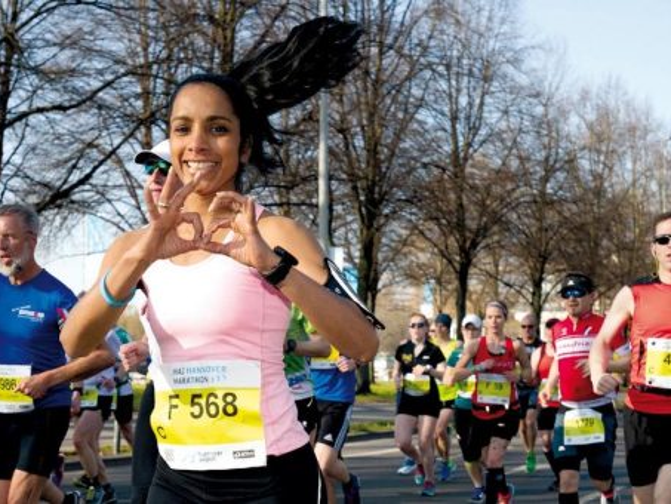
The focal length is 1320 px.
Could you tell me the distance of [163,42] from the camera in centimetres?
1998

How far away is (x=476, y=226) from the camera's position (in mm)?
36154

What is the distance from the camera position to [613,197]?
44.5m

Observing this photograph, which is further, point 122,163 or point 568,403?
point 122,163

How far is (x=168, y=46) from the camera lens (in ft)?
66.0

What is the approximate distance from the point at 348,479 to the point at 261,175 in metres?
7.60

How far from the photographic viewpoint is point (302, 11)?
70.4 ft

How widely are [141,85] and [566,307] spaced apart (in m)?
11.0

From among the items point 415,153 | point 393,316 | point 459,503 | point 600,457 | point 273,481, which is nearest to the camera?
point 273,481

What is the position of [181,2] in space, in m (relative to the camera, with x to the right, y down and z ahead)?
(-2.42, -3.93, 20.81)

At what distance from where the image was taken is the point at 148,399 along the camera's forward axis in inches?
259

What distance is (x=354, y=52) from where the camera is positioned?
3.85 m

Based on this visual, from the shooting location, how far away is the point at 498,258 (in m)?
41.5

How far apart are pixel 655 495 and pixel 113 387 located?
816cm

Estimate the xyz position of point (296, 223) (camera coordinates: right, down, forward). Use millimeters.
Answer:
(-99, -75, 3419)

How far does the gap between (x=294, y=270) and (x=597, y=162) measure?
137ft

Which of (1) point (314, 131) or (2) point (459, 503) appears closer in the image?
(2) point (459, 503)

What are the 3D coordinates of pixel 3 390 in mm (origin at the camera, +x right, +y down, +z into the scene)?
(-1833, 765, 7303)

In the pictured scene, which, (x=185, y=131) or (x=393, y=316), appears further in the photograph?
(x=393, y=316)

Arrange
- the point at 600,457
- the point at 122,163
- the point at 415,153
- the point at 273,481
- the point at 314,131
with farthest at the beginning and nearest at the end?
1. the point at 415,153
2. the point at 314,131
3. the point at 122,163
4. the point at 600,457
5. the point at 273,481

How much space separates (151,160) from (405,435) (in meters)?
9.76

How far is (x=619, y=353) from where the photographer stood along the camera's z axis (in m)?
9.70

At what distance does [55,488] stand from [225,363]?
5711mm
